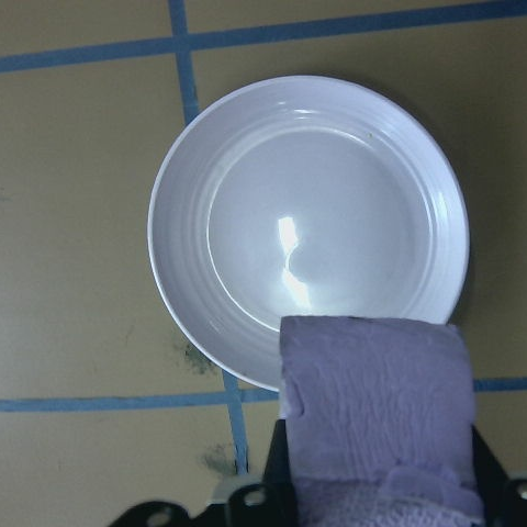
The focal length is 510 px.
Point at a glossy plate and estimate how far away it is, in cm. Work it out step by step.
Pixel: (188, 265)
Endpoints: (156, 282), (447, 161)
Apparent size = sqrt((447 - 156)^2 + (282 - 161)^2) = 315 px
True size ≈ 19.7 cm
Depth = focal length * true size / apparent size = 510 * 19.7 / 315 = 31.9 cm
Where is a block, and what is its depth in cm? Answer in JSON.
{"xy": [376, 407], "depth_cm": 14.4}
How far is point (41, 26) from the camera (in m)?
0.320
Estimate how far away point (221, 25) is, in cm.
31.3
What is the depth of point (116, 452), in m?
0.386
